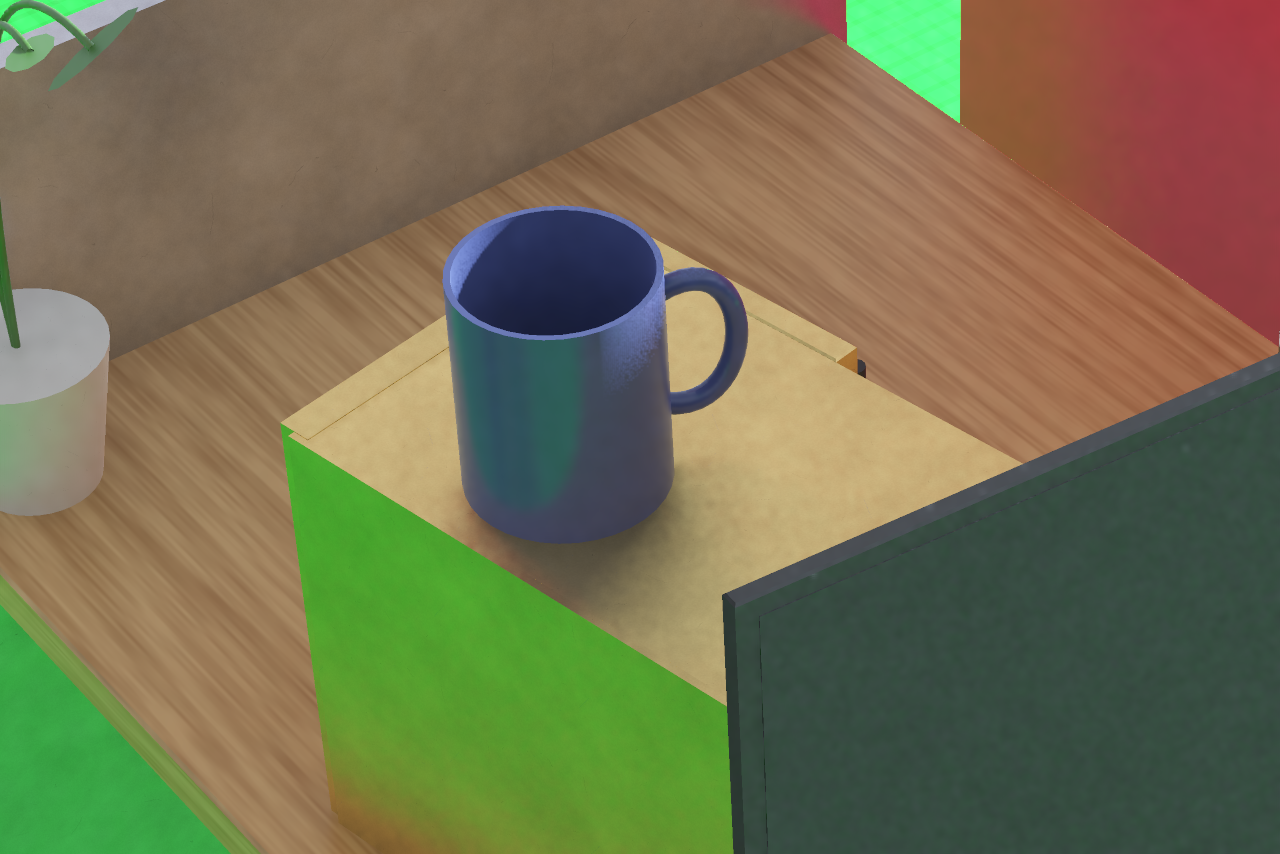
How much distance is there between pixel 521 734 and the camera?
1752mm

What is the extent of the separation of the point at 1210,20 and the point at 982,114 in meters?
0.264

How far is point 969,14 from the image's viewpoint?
2.496 m

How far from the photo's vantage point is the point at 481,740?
5.839ft

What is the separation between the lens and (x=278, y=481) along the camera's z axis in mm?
2115

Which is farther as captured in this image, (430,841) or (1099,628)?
(430,841)

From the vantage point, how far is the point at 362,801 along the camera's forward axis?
1.890m

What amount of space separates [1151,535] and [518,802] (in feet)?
1.475

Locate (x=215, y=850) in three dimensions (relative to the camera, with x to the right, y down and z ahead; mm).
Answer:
(-257, 256, 2453)

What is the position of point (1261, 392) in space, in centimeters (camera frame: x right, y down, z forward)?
(21.6, -1.2, 141.0)

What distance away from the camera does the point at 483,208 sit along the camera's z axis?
90.25 inches

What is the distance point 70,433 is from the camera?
2.068 m

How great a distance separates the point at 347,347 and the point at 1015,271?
368 mm

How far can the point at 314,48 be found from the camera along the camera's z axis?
85.61 inches

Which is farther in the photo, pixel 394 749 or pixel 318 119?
pixel 318 119

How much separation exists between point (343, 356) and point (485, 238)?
1.663 feet
